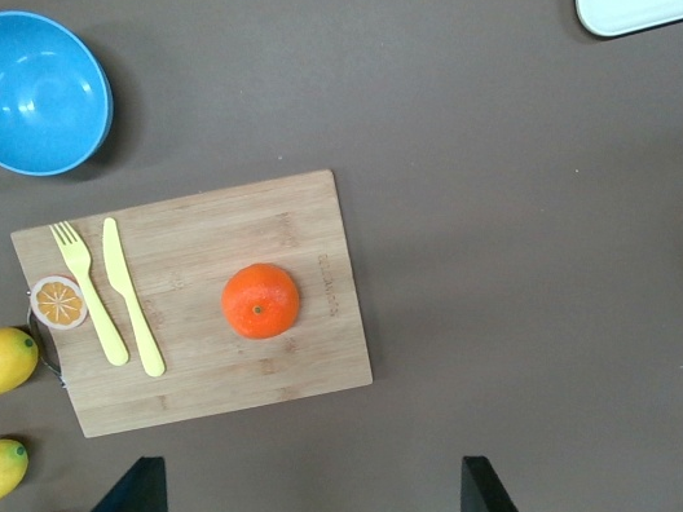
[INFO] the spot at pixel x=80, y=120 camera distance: 485 millimeters
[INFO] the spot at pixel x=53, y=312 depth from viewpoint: 517 millimeters
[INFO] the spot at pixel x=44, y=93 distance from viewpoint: 480 millimeters
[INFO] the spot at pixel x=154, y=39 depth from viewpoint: 486 millimeters
